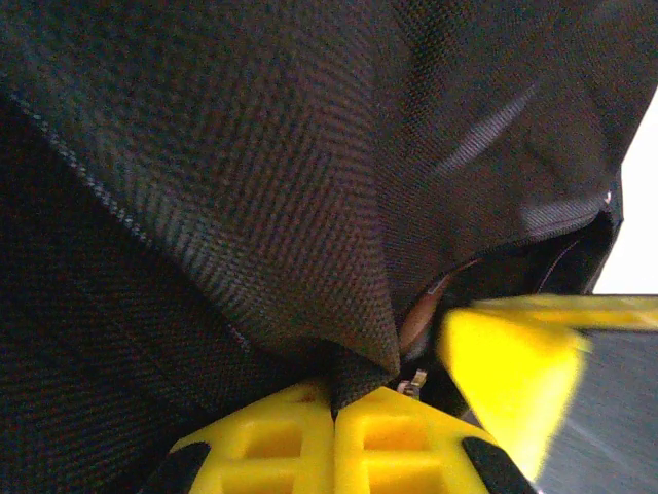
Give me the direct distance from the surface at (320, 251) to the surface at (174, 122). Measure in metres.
0.028 metres
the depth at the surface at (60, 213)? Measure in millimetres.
54 millimetres
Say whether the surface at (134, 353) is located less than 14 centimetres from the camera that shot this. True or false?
true
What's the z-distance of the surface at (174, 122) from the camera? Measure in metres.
0.046 metres
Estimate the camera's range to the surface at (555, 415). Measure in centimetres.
8.1 centimetres
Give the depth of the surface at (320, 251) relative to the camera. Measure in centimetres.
6.3 centimetres
